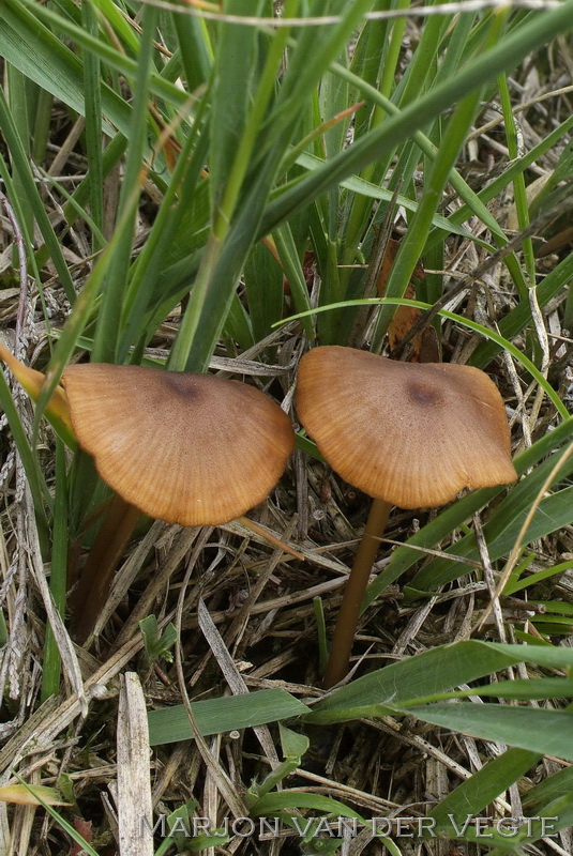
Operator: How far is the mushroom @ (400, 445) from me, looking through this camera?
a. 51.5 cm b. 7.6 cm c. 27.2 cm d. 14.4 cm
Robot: d.
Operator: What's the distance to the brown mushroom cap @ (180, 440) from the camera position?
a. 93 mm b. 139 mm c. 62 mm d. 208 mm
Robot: b.
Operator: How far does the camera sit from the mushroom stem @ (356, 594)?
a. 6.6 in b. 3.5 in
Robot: a.
